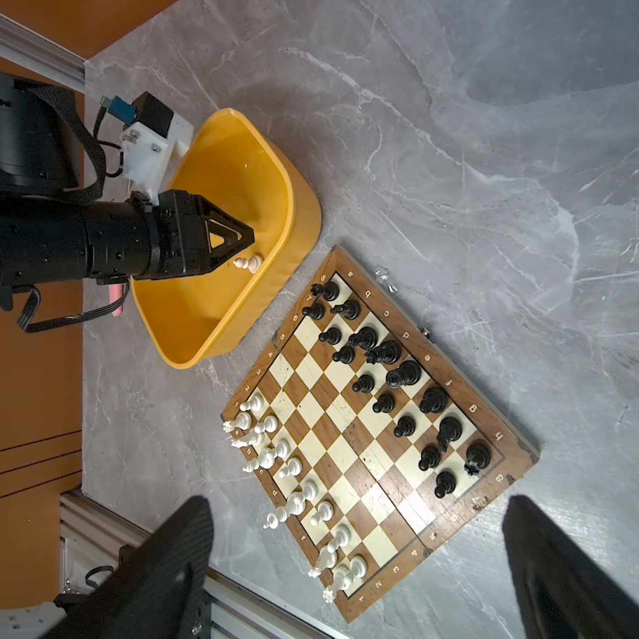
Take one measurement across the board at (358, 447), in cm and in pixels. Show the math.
True span ~ 24.0 cm
Edges: (264, 350), (447, 540)
Span in pixels = sqrt((447 - 264)**2 + (540 - 350)**2) = 264 px
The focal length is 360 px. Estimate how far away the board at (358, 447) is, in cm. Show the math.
Distance from the camera = focal length * true span / span in pixels = 360 * 24.0 / 264 = 32.7 cm
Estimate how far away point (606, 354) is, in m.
0.253
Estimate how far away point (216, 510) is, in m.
0.453
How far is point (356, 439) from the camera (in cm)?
33.5
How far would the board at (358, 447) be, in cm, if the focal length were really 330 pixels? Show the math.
Distance from the camera = focal length * true span / span in pixels = 330 * 24.0 / 264 = 30.0 cm
